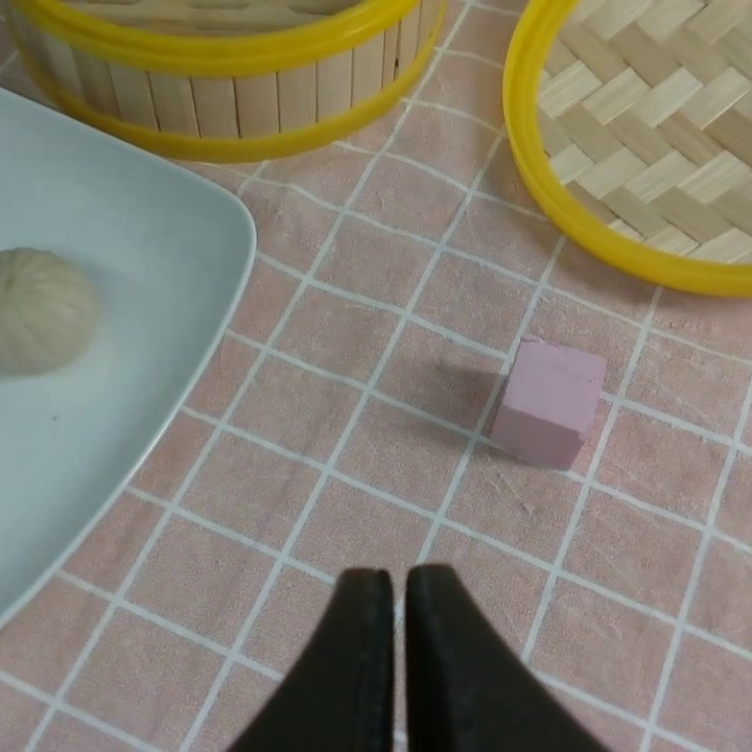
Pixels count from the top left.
Input: check: width of the pink cube < 1.9 centimeters? (yes/no)
Output: no
